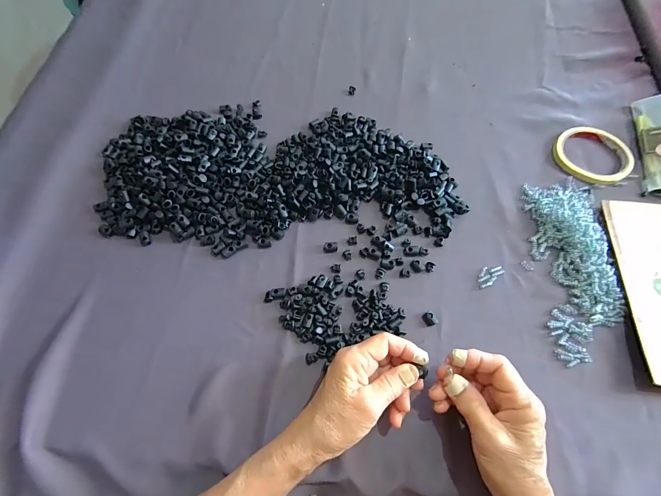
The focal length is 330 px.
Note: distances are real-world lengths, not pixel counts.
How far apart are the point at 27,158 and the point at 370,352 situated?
470 millimetres

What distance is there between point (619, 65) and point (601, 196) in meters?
0.28

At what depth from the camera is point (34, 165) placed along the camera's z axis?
404 millimetres

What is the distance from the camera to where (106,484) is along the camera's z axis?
29.2 centimetres

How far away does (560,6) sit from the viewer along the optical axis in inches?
22.94

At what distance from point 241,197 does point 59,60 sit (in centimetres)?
36.4

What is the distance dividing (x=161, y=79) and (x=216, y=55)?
94 mm

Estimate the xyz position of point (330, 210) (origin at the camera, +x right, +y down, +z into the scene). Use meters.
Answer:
(0.000, -0.044, 0.391)

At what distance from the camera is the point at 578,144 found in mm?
455

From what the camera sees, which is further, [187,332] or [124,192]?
[124,192]

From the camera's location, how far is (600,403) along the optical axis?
0.32 m

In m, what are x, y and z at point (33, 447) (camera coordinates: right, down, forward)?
(-0.261, 0.175, 0.292)

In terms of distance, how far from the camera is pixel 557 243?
383 mm

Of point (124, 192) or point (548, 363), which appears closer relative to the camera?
point (548, 363)

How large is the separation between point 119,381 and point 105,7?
22.55 inches

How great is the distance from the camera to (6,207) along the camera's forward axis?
1.243ft

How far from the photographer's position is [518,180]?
429mm

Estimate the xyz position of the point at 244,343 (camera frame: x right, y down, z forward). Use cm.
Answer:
(-8.5, 9.5, 33.1)

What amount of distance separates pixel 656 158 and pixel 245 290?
0.55 metres

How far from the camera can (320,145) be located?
1.366 ft

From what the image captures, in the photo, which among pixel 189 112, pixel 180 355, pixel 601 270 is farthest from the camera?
pixel 189 112

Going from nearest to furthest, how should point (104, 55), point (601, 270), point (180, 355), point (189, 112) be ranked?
point (180, 355) → point (601, 270) → point (189, 112) → point (104, 55)

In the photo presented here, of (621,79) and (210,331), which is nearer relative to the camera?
(210,331)
